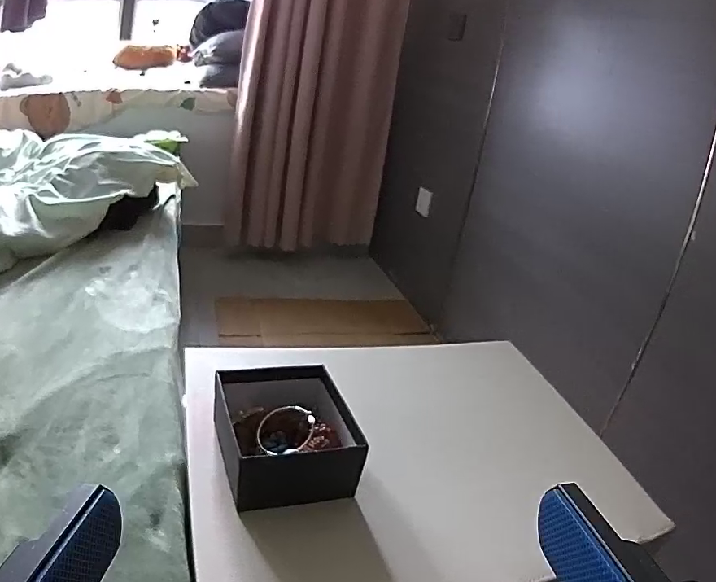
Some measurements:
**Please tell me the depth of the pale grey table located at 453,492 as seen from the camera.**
Depth: 40.8 cm.

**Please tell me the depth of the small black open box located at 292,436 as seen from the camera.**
Depth: 40.9 cm.

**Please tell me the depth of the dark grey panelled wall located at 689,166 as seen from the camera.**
Depth: 70.8 cm.

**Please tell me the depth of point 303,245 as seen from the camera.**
Depth: 193.3 cm.

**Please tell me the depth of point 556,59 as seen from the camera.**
Depth: 102.3 cm.

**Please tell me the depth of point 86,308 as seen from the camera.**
Depth: 57.9 cm.

